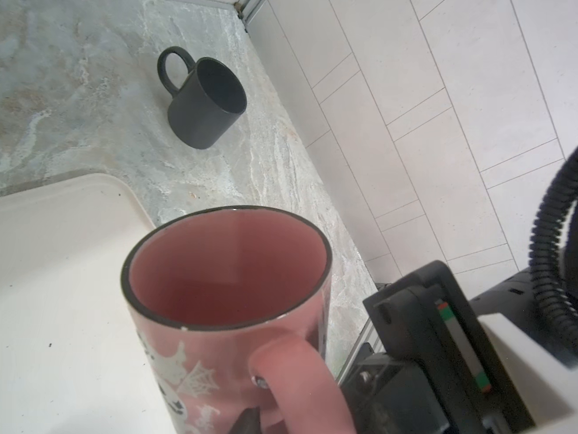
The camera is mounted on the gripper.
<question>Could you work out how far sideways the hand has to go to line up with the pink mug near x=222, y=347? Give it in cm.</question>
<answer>Maybe 2.9 cm to the left.</answer>
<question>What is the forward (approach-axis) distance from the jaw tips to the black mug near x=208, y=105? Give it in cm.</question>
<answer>I'd say 38.8 cm.</answer>
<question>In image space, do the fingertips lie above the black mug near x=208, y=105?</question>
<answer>No.</answer>
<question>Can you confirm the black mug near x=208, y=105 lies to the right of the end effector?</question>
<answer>no</answer>
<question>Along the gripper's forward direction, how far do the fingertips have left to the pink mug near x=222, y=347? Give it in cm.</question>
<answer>Something like 1.4 cm.</answer>
